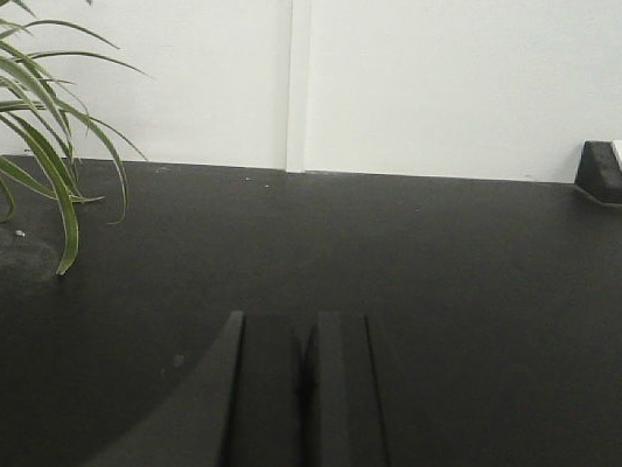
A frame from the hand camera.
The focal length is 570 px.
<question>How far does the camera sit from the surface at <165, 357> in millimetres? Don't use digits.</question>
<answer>Four hundred sixteen millimetres.</answer>
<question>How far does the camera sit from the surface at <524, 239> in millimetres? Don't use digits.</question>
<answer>Six hundred fifty-nine millimetres.</answer>
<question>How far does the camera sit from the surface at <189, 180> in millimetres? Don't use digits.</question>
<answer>Seven hundred eighty-seven millimetres.</answer>
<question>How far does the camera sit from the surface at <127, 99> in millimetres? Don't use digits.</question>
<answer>Eight hundred sixteen millimetres.</answer>
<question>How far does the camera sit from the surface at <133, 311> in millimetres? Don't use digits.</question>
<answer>Four hundred sixty-nine millimetres.</answer>
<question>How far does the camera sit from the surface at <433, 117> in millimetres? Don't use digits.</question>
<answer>Eight hundred thirty-nine millimetres.</answer>
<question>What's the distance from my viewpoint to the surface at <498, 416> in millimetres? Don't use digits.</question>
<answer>Three hundred eighty millimetres.</answer>
